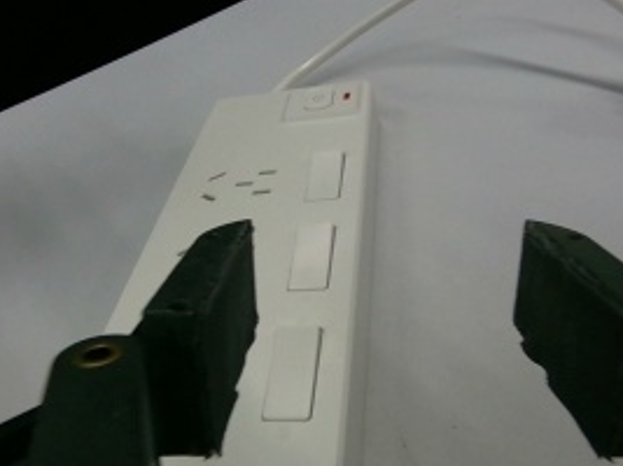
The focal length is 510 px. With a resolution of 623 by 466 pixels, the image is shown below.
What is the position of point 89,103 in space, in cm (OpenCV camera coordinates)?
(-15.5, -9.1, 36.4)

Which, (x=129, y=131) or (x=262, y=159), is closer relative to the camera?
(x=262, y=159)

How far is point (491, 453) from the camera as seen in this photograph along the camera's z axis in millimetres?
138

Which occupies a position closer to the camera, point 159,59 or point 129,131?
point 129,131

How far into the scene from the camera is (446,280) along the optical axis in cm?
18.4

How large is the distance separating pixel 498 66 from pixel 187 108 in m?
0.191

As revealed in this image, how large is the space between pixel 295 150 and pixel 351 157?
0.090 ft

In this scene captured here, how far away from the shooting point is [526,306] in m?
0.093

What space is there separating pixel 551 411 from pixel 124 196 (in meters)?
0.222

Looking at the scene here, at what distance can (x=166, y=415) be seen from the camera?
0.073 m

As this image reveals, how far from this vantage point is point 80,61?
2.763 ft

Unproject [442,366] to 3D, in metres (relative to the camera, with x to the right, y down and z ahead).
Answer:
(0.042, 0.043, 0.160)

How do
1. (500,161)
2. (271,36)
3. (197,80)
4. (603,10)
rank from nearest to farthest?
(500,161), (603,10), (197,80), (271,36)

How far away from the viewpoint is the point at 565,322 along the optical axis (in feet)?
0.260

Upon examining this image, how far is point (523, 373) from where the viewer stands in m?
0.152

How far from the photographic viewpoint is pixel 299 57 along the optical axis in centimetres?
34.4

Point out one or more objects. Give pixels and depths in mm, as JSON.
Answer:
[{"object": "strip", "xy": [281, 248], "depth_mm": 181}]

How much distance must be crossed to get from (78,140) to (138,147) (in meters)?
0.052
